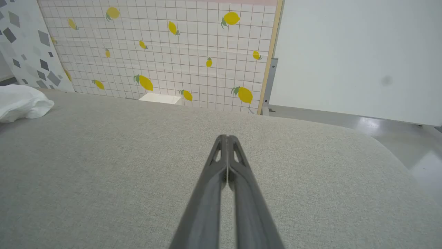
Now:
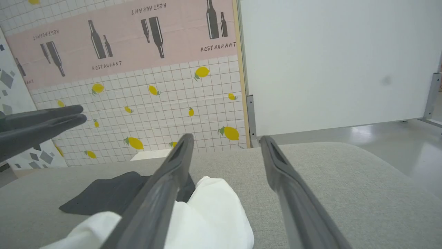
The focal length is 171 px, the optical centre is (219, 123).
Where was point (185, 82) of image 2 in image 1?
[209, 27]
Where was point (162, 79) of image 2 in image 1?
[185, 18]
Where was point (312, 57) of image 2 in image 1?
[356, 32]
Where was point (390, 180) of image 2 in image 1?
[408, 181]
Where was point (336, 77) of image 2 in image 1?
[373, 61]
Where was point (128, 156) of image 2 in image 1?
[137, 95]
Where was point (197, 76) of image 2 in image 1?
[224, 23]
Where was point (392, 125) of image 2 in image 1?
[406, 126]
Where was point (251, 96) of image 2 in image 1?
[276, 59]
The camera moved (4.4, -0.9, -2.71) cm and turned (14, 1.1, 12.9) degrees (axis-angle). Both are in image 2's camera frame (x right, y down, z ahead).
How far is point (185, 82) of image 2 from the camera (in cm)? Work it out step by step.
Match in image 1: (209, 27)
Lens distortion: small
Without the rotation = (209, 27) rotated by (-14, -1.1, -12.9) degrees = (192, 80)
Disparity in x = 192 - 185 = 7 px, too small to triangulate
Depth by eye ≈ 90.5 cm
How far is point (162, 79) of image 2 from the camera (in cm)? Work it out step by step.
Match in image 1: (185, 18)
Lens distortion: small
Without the rotation = (185, 18) rotated by (-14, -1.1, -12.9) degrees = (169, 77)
Disparity in x = 169 - 162 = 7 px, too small to triangulate
Depth by eye ≈ 90.9 cm
